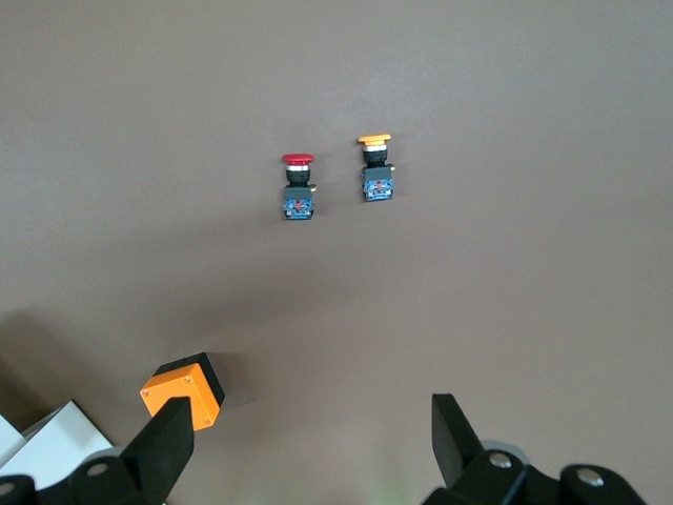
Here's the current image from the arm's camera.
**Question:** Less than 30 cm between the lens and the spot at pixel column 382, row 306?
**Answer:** no

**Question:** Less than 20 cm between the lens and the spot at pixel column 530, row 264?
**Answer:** no

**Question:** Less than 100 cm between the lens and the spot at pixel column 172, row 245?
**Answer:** yes

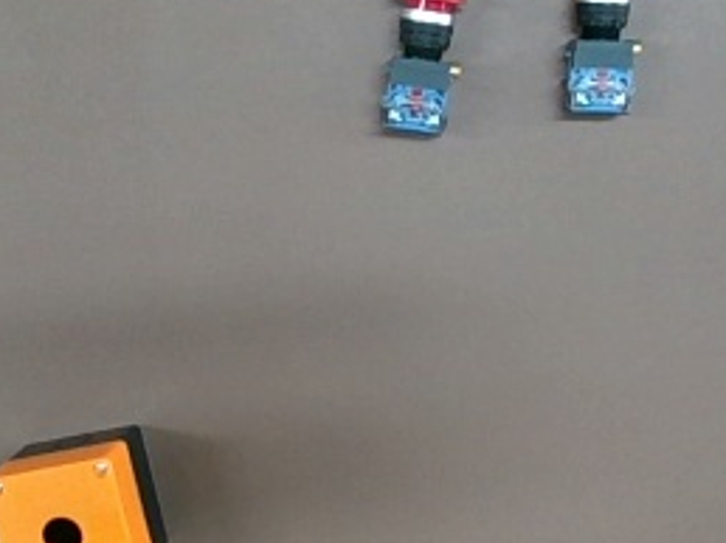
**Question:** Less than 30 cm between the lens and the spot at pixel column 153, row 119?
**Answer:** no

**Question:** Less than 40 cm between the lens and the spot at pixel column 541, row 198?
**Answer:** no

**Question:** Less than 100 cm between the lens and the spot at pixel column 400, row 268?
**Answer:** yes

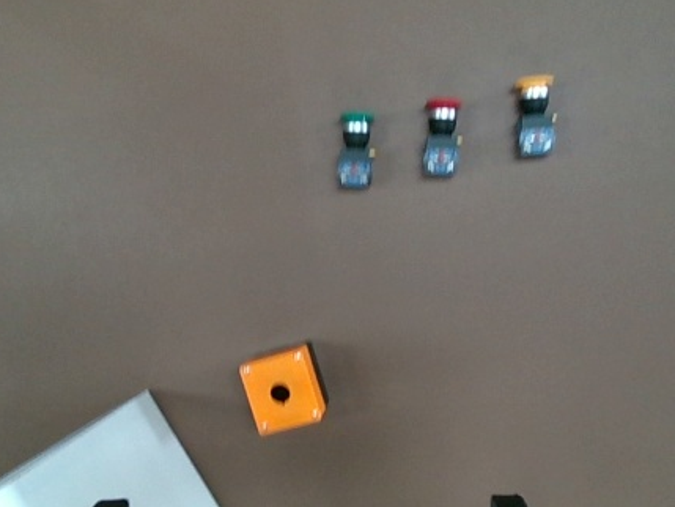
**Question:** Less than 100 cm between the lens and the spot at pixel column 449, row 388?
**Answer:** yes

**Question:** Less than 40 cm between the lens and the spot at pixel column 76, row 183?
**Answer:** no

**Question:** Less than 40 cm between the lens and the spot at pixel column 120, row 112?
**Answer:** no

